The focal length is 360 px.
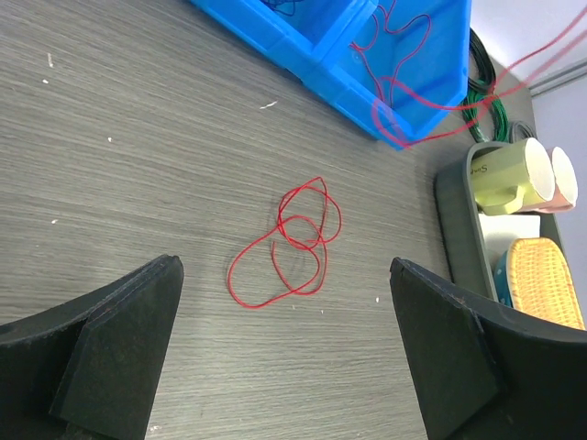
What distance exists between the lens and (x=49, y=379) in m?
0.068

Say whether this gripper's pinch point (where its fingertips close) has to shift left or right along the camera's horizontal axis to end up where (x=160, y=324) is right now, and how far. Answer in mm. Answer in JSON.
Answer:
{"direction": "left", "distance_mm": 44}

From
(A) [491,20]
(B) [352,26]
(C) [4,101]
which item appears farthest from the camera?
(A) [491,20]

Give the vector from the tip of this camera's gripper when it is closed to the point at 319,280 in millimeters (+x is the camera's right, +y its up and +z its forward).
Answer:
(29, -40, 210)

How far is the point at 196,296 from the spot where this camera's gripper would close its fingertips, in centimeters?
16.1

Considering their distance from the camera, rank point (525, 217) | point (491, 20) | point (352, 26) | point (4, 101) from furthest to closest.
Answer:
point (491, 20) → point (525, 217) → point (352, 26) → point (4, 101)

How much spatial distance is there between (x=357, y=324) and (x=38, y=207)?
0.299 m

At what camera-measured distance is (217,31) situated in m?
0.347

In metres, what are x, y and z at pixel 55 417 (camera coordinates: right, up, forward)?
(-0.047, -0.039, 0.071)

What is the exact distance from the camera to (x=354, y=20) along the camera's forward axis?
317 mm

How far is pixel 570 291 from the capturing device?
0.533 m

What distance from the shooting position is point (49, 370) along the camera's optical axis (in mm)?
68

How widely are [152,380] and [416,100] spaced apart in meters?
0.415

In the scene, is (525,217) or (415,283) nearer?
(415,283)

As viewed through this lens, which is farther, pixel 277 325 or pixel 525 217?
pixel 525 217

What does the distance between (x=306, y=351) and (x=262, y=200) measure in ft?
0.482

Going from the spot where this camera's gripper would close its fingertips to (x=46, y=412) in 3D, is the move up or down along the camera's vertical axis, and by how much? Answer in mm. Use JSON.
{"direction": "down", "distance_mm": 18}

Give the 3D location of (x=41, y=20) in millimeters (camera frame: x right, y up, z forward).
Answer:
(-184, 147, 259)

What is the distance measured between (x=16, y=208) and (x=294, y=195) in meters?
0.224

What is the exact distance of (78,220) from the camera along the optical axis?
0.249m

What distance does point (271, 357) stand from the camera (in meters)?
0.313

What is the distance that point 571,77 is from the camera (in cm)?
78.6

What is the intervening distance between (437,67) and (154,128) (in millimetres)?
328

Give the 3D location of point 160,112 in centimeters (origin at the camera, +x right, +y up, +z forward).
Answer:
(-11.1, 9.1, 29.7)

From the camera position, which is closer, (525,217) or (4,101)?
(4,101)

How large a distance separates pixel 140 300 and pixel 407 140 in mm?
370

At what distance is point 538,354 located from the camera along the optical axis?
6.2 cm
